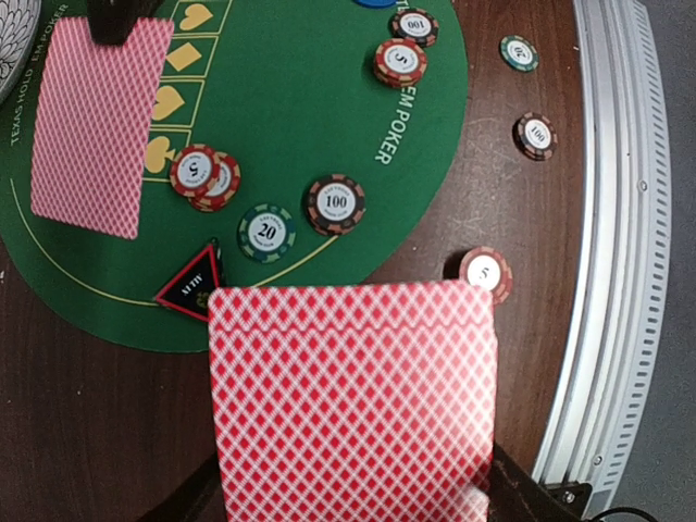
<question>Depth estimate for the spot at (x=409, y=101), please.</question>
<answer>10.4 inches</answer>
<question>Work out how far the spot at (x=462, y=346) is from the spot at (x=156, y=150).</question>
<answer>10.8 inches</answer>
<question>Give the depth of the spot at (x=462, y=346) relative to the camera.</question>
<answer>3.0 inches</answer>
